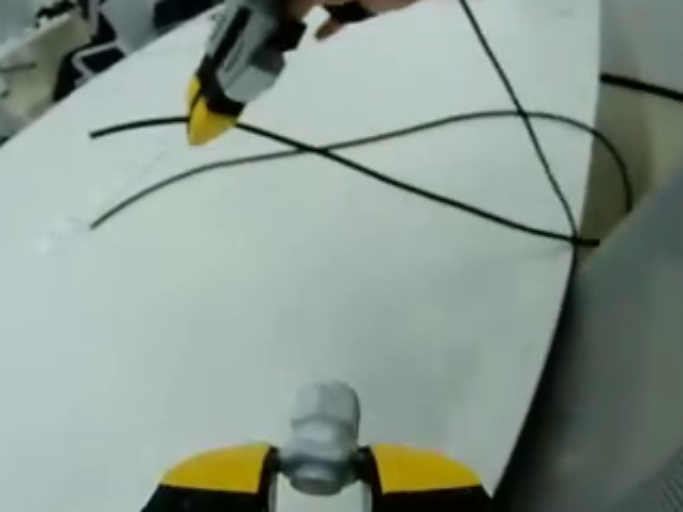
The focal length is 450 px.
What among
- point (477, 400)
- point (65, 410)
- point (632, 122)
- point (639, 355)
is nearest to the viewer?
point (639, 355)

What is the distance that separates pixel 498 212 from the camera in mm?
438

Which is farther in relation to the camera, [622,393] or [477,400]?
[477,400]

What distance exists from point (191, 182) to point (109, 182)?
0.16 m

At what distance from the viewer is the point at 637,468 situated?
18.8 centimetres

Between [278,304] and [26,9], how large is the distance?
490.6 centimetres

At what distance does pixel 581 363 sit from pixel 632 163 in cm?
175.4

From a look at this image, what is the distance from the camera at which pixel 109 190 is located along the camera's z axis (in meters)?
0.59

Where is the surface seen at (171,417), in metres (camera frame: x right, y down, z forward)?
(-0.136, 0.132, 0.333)

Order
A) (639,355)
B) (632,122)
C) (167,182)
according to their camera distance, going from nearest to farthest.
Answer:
1. (639,355)
2. (167,182)
3. (632,122)

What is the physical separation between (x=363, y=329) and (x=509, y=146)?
302 millimetres

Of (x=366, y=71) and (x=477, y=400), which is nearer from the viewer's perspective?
(x=477, y=400)

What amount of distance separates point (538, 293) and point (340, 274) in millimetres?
179

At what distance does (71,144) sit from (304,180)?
0.54 meters

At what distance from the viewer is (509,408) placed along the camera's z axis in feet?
0.98

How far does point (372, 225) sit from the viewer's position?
45.3cm

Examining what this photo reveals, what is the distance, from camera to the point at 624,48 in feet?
6.00

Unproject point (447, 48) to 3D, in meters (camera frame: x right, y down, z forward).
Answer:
(0.195, -0.374, 0.743)

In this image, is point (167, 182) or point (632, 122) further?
point (632, 122)

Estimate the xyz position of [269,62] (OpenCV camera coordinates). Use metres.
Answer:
(-0.044, -0.122, 0.264)

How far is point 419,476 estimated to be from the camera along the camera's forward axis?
3.51 inches

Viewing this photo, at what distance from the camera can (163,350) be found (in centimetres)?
38.0

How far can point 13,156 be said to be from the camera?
789 millimetres
